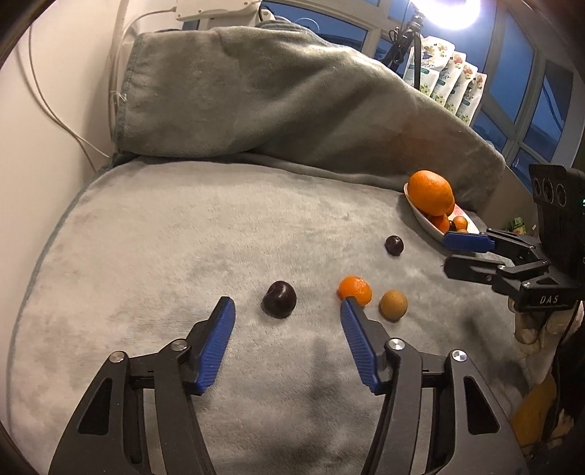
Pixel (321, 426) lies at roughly 0.10 meters from the camera.
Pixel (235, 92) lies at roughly 0.23 meters from the camera.
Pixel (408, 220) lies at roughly 0.30 meters from the camera.
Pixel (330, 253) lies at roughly 0.21 meters from the camera.
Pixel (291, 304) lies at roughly 0.15 meters from the camera.
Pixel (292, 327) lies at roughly 0.15 meters from the camera.
